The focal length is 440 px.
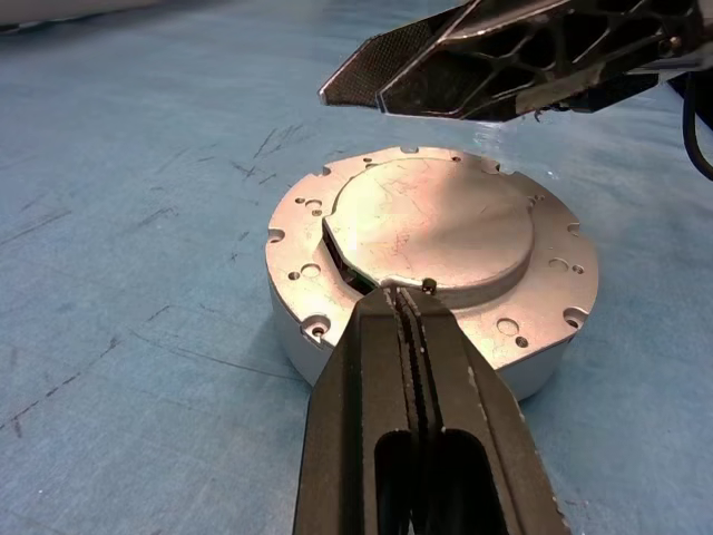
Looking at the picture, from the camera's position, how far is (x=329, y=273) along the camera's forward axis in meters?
0.121

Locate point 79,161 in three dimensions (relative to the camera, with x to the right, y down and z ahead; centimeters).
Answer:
(-15.4, -6.1, 23.8)

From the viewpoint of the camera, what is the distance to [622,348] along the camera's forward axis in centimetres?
14.7

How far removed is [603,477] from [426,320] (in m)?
0.076

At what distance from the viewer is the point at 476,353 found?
7.3 centimetres

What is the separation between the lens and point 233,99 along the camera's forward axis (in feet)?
1.041

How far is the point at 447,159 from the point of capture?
16.1cm

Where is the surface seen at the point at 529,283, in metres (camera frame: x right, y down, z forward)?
(0.047, 0.003, 0.121)

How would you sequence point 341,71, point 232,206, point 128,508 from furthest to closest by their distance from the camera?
point 232,206 → point 341,71 → point 128,508

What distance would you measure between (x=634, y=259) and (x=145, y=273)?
0.661ft

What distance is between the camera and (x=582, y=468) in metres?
0.115

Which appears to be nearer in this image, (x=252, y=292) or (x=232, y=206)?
(x=252, y=292)

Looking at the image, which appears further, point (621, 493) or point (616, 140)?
point (616, 140)

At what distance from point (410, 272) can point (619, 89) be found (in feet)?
0.284

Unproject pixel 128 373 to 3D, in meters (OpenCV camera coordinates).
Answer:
(-0.070, 0.032, 0.133)

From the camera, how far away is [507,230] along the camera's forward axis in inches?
4.97

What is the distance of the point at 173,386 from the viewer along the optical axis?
130 millimetres

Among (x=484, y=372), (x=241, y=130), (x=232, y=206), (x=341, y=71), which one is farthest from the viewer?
(x=241, y=130)

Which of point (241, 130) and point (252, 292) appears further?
point (241, 130)

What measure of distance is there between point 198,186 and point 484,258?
16.0 cm

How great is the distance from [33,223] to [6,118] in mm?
144

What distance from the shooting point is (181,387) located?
0.130 metres
